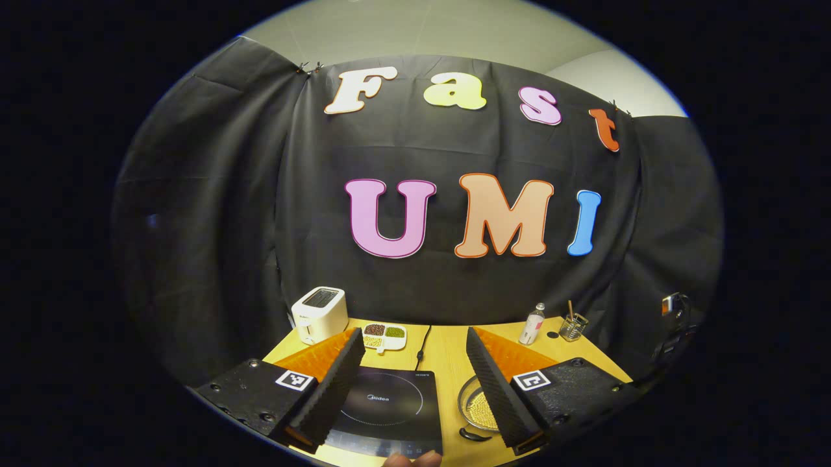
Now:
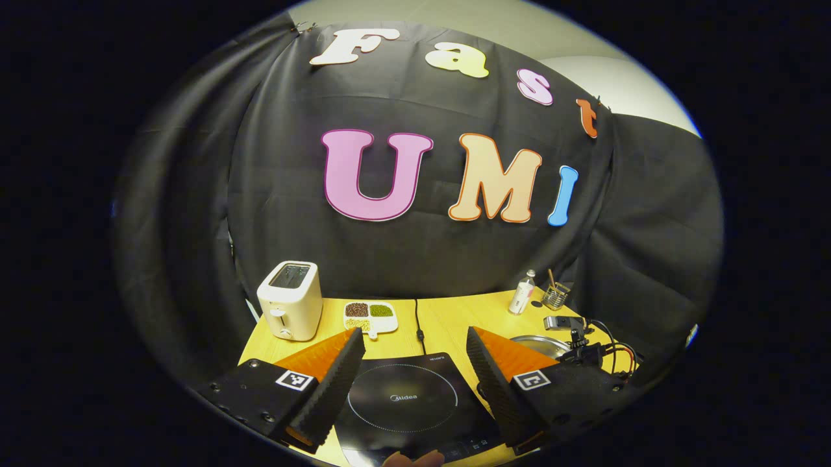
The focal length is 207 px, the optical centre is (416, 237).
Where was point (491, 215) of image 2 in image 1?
[499, 251]
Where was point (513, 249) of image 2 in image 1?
[533, 280]
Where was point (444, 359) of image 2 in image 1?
[428, 376]
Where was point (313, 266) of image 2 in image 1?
[341, 291]
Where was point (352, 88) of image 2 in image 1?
[363, 138]
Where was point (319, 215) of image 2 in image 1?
[348, 251]
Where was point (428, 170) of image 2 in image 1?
[434, 213]
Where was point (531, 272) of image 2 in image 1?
[541, 305]
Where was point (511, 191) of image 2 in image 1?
[520, 226]
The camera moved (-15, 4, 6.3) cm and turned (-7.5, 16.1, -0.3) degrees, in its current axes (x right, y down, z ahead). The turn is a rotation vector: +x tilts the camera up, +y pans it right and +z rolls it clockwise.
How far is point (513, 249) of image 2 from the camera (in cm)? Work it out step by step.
In image 1: (533, 280)
Lens distortion: too large to triangulate
Estimated depth ≈ 72.2 cm
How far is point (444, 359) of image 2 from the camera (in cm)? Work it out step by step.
In image 1: (428, 376)
Lens distortion: too large to triangulate
Estimated depth ≈ 38.0 cm
